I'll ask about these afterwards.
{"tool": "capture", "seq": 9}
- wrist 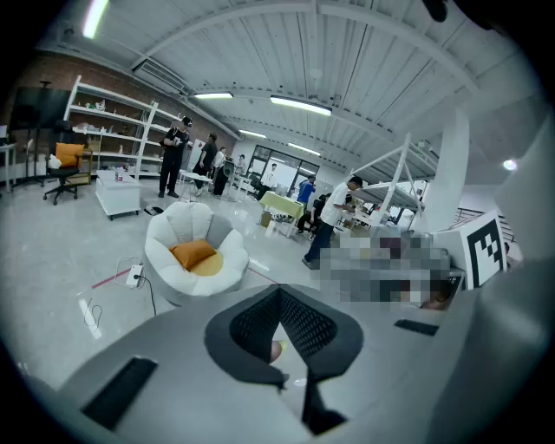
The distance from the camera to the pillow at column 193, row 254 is 3 ft.
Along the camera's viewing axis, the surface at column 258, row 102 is 9 ft out.
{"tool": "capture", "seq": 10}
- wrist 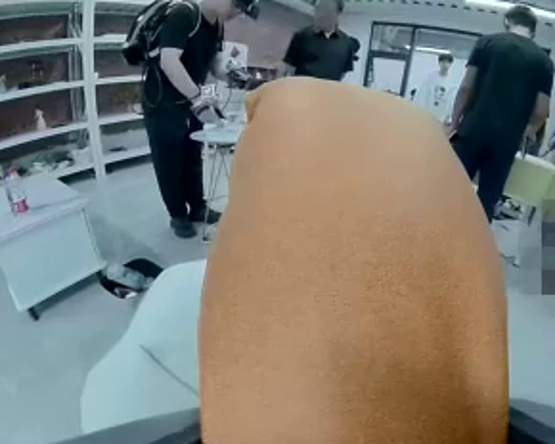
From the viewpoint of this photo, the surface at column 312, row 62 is 7 ft away.
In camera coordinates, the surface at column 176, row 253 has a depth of 6 ft.
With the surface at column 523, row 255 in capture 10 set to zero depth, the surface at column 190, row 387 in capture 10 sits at -3 ft.
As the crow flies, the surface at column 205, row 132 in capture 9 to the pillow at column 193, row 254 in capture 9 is 18 ft.
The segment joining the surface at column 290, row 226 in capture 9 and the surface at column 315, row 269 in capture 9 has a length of 4 ft.
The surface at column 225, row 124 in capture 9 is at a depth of 15 ft.
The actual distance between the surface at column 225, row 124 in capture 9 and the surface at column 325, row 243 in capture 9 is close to 20 ft.
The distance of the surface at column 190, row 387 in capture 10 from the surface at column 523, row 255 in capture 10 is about 7 ft.
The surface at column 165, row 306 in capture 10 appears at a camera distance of 2 ft.
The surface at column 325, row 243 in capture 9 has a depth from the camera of 6 ft.
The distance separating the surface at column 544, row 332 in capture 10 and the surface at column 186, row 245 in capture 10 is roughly 7 ft.
